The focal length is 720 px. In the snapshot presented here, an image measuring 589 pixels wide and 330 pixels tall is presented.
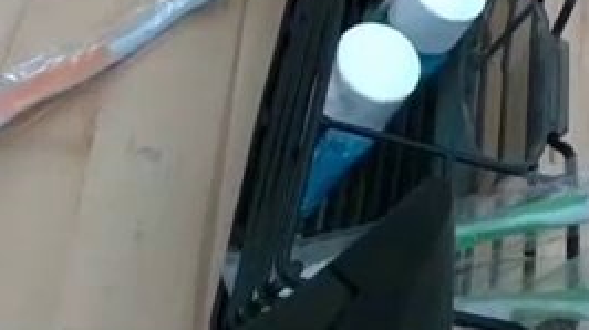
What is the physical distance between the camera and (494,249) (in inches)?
6.78

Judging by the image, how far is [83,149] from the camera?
10.29 inches

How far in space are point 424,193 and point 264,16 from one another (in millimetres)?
208

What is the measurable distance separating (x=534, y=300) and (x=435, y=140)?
0.063 meters

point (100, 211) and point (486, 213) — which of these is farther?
point (100, 211)

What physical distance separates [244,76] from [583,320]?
6.63 inches

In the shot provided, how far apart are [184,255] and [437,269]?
7.18 inches

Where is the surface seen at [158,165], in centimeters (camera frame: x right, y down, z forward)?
(-4.5, -0.1, 26.5)

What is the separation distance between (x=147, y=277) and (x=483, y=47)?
0.431 feet

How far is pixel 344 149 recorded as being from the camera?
19.4 cm

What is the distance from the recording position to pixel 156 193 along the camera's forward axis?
0.261 meters

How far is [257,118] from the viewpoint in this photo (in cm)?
27.5

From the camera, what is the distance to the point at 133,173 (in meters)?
0.262

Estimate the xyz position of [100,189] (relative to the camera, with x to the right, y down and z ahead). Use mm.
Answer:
(-61, 7, 258)

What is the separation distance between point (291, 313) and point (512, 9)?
0.536 ft

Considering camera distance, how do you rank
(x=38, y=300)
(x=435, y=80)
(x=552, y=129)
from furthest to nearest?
(x=38, y=300)
(x=435, y=80)
(x=552, y=129)

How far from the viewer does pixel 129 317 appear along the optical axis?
24.7cm

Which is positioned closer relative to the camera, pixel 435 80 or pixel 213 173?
pixel 435 80

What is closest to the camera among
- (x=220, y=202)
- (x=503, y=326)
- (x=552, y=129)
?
(x=503, y=326)

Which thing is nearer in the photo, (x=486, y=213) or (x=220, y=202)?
(x=486, y=213)

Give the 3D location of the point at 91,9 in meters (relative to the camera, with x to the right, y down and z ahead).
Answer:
(-0.072, -0.057, 0.279)

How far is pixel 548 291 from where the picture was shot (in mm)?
157

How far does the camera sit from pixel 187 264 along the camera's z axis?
0.256 m
